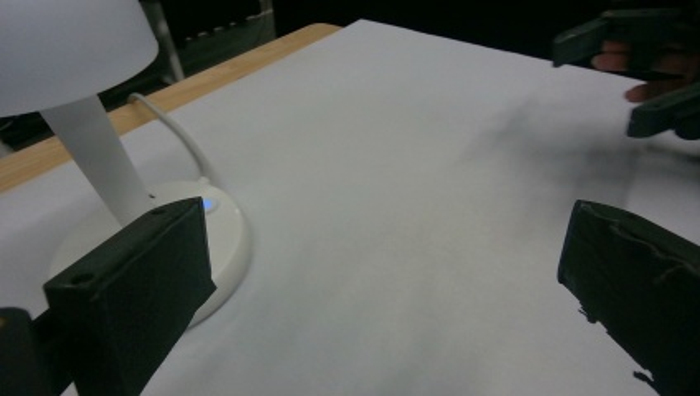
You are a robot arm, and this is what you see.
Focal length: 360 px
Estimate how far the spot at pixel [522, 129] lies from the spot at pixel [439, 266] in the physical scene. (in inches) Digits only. 8.3
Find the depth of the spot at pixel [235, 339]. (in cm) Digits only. 21.2
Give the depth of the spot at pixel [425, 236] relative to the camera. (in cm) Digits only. 27.0
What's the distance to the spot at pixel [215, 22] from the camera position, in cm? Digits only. 191.4
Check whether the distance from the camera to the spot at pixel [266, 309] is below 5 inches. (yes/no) no
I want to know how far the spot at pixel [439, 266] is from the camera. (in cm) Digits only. 25.0
